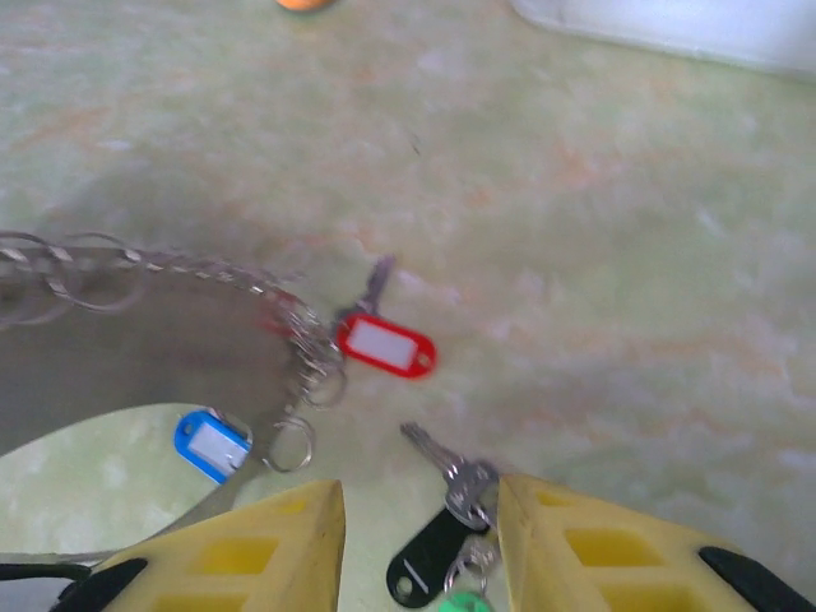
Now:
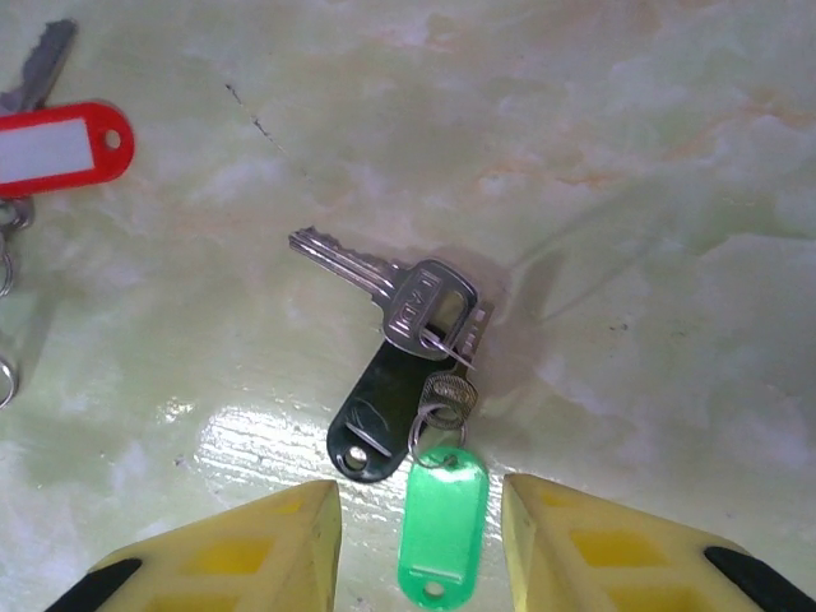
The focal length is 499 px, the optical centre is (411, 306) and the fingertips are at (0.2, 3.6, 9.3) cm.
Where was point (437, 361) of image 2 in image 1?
[476, 530]
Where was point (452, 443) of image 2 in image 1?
[475, 593]
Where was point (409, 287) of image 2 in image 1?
[468, 475]
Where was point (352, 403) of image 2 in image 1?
[411, 546]
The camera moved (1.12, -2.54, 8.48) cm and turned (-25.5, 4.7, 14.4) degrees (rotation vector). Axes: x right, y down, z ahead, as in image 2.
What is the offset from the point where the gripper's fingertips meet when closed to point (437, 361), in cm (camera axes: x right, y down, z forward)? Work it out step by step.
Same point in image 1: (476, 530)
Lens distortion: small
With the camera's turn undone = (476, 530) rotated by (25.5, -4.7, -14.4) degrees = (453, 280)
Parallax in y = 280 − 361 = -81 px
Pixels from centre = 280 − 306 = -26 px
Depth = (focal length × move down − pixels from centre × move ahead) / parallax = (499 × (-2.54) − (-26) × 8.48) / (-81) = (-1267.46 − (-220.48)) / (-81) = -1046.98 / (-81) = 12.9 cm
Right of the camera = (x − centre x) × depth / focal length = (437 − 411) × 12.9 / 499 = 0.7 cm
Down from the camera = (y − centre y) × depth / focal length = (361 − 306) × 12.9 / 499 = 1.4 cm
Offset = (right, down, depth) − fingertips = (0.7, 1.4, 12.9) − (0.2, 3.6, 9.3) = (0.5, -2.2, 3.6) cm
Between the fingers? no
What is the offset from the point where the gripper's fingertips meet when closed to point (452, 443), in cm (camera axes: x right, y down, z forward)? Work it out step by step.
Same point in image 1: (475, 593)
Lens distortion: small
With the camera's turn undone = (475, 593) rotated by (25.5, -4.7, -14.4) degrees = (462, 329)
Parallax in y = 329 − 443 = -114 px
Pixels from centre = 329 − 306 = 23 px
Depth = (focal length × move down − pixels from centre × move ahead) / parallax = (499 × (-2.54) − 23 × 8.48) / (-114) = (-1267.46 − 195.04) / (-114) = -1462.5 / (-114) = 12.8 cm
Right of the camera = (x − centre x) × depth / focal length = (452 − 411) × 12.8 / 499 = 1.1 cm
Down from the camera = (y − centre y) × depth / focal length = (443 − 306) × 12.8 / 499 = 3.5 cm
Offset = (right, down, depth) − fingertips = (1.1, 3.5, 12.8) − (0.2, 3.6, 9.3) = (0.9, -0.1, 3.5) cm
Between the fingers? no
